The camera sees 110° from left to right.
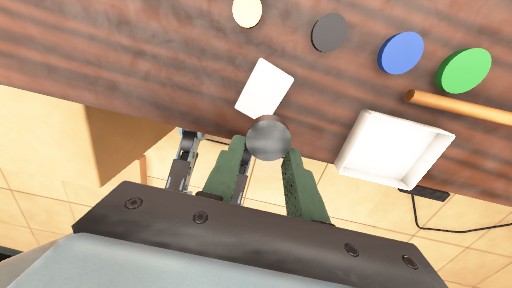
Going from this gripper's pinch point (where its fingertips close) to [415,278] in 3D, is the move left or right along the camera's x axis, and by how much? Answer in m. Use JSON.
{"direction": "right", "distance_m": 0.042}

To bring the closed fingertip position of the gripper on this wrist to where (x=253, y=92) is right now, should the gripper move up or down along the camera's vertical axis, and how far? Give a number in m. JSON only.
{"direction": "up", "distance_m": 0.099}

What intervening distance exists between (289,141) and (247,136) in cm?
3.3

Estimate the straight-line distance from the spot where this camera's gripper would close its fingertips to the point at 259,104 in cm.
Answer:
19.6

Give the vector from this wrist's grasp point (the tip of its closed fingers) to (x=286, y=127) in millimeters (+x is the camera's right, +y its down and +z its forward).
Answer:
(16, -19, -17)

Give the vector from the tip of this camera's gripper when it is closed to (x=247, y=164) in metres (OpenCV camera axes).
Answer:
(-0.040, 0.073, 0.541)

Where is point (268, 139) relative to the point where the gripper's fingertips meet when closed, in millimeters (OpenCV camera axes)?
(3, -10, -12)

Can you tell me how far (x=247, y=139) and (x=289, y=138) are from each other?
0.033 m

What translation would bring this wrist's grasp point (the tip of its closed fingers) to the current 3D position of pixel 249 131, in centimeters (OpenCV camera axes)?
(-1.2, -1.6, -1.5)

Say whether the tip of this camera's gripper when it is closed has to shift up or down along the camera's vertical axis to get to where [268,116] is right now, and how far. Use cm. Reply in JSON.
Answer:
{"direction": "up", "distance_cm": 2.8}

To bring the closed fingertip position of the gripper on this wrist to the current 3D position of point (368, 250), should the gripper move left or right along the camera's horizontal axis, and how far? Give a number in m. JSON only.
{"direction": "right", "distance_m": 0.031}

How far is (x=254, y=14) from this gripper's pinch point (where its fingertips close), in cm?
23.3

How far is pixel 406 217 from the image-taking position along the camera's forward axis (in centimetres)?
145.5

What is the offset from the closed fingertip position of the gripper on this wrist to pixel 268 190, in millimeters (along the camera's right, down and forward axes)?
(91, 359, 1257)

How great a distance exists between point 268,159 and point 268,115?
0.118 feet

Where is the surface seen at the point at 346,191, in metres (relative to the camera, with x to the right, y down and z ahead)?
(0.692, 0.363, 1.371)

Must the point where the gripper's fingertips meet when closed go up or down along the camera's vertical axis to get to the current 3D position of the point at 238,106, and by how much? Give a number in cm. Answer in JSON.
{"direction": "up", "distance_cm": 7.7}

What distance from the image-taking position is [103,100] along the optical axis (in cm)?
35.7

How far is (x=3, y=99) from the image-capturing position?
1.705ft

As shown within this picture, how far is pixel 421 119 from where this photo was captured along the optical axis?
0.339 metres
